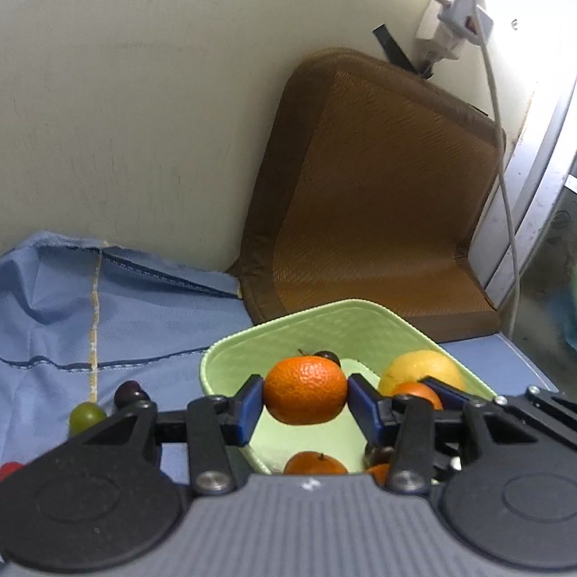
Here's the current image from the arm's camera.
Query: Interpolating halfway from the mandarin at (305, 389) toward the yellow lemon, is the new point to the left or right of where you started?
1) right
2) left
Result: 1) right
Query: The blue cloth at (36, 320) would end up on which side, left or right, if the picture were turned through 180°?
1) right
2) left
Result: 1) right
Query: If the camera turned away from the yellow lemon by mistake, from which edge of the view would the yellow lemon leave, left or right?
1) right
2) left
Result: 1) right
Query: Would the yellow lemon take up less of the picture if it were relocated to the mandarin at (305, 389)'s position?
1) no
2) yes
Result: 1) no
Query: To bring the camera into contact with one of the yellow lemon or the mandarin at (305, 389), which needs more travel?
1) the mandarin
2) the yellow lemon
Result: 2) the yellow lemon
